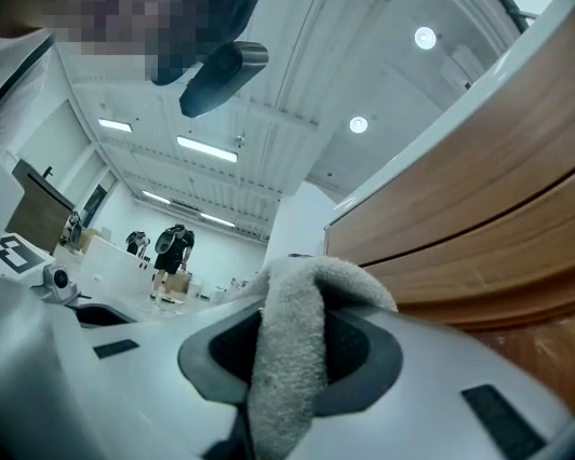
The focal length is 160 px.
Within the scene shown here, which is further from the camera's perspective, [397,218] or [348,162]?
[348,162]

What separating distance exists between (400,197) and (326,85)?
230.0 cm

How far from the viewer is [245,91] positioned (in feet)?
5.848

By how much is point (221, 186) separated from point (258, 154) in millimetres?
1785

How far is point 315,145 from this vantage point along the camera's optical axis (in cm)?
220.7

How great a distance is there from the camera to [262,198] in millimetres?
4293

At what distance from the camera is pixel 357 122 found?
12.583 ft

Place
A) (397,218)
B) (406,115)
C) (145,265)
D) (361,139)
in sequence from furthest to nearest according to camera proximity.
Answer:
(361,139) > (406,115) > (145,265) > (397,218)

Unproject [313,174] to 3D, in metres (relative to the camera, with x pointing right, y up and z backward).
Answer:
(1.160, 2.428, -6.818)

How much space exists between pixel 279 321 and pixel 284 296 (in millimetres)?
15

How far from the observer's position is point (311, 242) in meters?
3.958

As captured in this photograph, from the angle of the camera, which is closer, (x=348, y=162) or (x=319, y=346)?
(x=319, y=346)

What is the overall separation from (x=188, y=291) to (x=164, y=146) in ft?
14.871

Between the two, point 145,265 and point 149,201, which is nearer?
point 145,265

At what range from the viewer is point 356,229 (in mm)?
171

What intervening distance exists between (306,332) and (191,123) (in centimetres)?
351.9

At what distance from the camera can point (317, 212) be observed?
4314 millimetres

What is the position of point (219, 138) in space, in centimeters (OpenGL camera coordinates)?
(-127.8, 167.9, -265.0)

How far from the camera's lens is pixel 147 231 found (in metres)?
5.225

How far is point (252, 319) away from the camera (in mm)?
90

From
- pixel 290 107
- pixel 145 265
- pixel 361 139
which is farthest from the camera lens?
pixel 361 139

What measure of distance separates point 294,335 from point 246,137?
3.064 metres

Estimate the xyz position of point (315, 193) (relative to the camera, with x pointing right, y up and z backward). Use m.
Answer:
(0.791, 1.032, -4.552)
